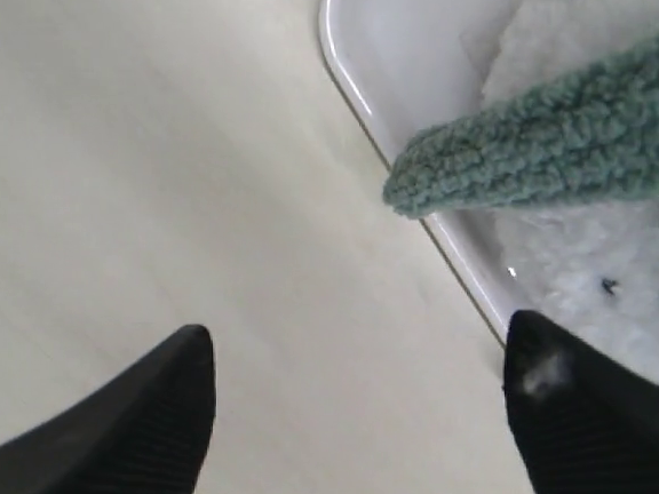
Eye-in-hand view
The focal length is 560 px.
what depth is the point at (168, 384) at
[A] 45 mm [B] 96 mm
[B]
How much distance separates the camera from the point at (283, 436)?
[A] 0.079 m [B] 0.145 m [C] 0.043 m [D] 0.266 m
[D]
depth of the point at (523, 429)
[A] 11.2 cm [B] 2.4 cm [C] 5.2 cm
[A]
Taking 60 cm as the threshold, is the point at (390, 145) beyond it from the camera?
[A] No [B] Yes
[A]
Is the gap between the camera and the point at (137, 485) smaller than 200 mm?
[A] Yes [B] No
[A]
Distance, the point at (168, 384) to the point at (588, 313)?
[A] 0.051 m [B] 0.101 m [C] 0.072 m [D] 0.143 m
[D]
